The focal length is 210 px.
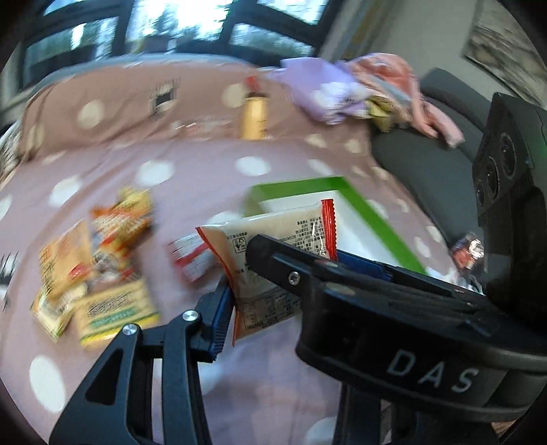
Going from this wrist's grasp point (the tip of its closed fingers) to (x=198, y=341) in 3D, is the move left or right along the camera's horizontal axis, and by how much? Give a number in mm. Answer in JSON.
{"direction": "left", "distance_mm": 27}

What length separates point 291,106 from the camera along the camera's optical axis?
561 millimetres

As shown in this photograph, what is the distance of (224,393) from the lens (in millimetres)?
153

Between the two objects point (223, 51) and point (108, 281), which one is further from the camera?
point (223, 51)

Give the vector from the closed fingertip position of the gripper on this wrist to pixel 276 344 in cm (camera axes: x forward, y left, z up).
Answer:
(7.9, -0.3, -10.1)

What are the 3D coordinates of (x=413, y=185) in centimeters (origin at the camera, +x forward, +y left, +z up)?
(67.3, -53.6, 14.8)

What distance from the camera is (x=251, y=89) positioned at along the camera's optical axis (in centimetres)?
49.8

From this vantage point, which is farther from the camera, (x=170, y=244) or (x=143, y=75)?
(x=143, y=75)

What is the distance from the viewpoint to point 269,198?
0.316 meters

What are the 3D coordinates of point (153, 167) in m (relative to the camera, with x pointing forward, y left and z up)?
(0.341, 0.229, 0.106)

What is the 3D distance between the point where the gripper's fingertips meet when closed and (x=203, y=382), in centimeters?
14.3

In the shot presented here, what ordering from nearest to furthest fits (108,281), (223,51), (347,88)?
1. (108,281)
2. (347,88)
3. (223,51)

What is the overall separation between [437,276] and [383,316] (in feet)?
1.794

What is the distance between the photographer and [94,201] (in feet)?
0.804

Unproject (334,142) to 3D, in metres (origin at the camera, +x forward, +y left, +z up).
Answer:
(0.722, -0.227, 0.306)

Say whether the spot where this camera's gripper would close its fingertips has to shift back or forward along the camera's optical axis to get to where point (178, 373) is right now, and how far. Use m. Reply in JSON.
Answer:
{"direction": "back", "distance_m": 0.085}

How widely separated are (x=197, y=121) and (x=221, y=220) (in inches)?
12.76

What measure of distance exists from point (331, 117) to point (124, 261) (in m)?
0.629

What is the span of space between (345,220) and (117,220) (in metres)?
0.381

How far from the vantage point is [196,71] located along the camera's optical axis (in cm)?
41.3

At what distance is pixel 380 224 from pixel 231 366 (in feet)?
1.032

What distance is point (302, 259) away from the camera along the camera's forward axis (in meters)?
0.080

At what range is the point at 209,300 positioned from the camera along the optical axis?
0.280ft

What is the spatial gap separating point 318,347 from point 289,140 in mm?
628

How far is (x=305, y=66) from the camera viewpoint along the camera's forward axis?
0.547 metres

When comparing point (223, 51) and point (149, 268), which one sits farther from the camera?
point (223, 51)

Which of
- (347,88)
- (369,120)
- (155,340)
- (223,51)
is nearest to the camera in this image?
(155,340)
